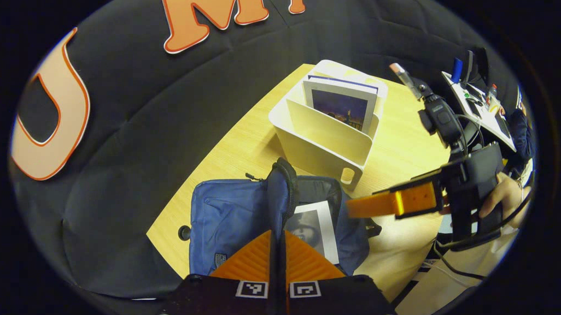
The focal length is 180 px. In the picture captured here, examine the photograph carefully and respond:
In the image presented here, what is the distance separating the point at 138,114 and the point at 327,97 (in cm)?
42.4

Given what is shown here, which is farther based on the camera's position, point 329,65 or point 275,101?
point 275,101

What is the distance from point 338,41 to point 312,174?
0.975 meters

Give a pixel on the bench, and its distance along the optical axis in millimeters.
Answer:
(404, 149), 471 millimeters

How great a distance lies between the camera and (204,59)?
0.349 metres

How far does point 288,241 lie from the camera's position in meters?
0.123

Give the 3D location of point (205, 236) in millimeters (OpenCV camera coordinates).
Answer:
(-162, 195, 317)

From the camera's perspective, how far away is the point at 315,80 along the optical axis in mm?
351

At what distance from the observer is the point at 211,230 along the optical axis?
324mm

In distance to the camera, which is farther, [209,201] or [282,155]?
[282,155]

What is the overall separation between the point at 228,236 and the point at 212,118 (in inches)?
15.87

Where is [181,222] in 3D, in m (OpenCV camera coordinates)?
(-0.309, 0.231, 0.451)

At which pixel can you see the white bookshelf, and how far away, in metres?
[325, 138], 0.476 metres

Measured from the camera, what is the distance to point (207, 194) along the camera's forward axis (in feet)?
1.208

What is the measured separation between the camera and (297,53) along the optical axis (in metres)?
0.754

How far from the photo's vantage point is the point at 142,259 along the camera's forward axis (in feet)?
1.183

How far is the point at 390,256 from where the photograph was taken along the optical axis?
12.04 inches

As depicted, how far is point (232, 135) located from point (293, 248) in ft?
1.899

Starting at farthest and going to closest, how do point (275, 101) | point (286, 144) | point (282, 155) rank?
1. point (275, 101)
2. point (282, 155)
3. point (286, 144)
